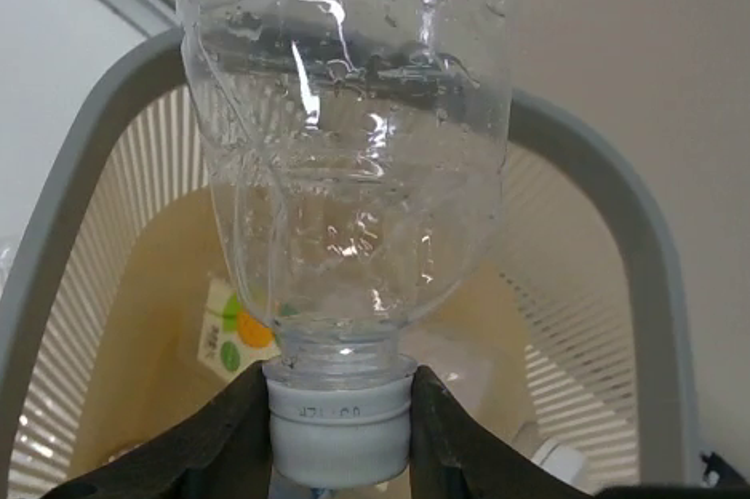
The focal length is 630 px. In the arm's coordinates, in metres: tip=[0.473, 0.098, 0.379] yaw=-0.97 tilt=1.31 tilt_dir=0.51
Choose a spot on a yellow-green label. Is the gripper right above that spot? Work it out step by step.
Yellow-green label: pixel (231, 331)
Spot straight below the gripper: (341, 378)
Error right in the picture ~ -0.012 m
Error up in the picture ~ 0.070 m
Picture right, in the arm's axes = (cos(yaw), sin(yaw)) = (cos(-0.97), sin(-0.97)) = (0.565, -0.825)
Picture up, in the arm's axes = (-sin(yaw), cos(yaw)) = (0.825, 0.565)
Move = error right * picture right + error up * picture up = -0.012 * (0.565, -0.825) + 0.070 * (0.825, 0.565) = (0.051, 0.049) m
New position = tip + move = (0.473, 0.098) + (0.051, 0.049) = (0.524, 0.147) m
Distance to move = sqrt(0.051**2 + 0.049**2) = 0.071 m
Lined up (within 0.02 m)? 0.071 >= 0.02, so no
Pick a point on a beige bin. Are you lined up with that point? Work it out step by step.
Beige bin: pixel (45, 247)
Spot straight below the gripper: (341, 378)
Error right in the picture ~ -0.082 m
Error up in the picture ~ 0.052 m
Picture right, in the arm's axes = (cos(yaw), sin(yaw)) = (cos(-0.97), sin(-0.97)) = (0.565, -0.825)
Picture up, in the arm's axes = (-sin(yaw), cos(yaw)) = (0.825, 0.565)
Move = error right * picture right + error up * picture up = -0.082 * (0.565, -0.825) + 0.052 * (0.825, 0.565) = (-0.003, 0.097) m
New position = tip + move = (0.473, 0.098) + (-0.003, 0.097) = (0.470, 0.195) m
Distance to move = sqrt((-0.003)**2 + 0.097**2) = 0.097 m
Lined up (within 0.02 m)? 0.097 >= 0.02, so no
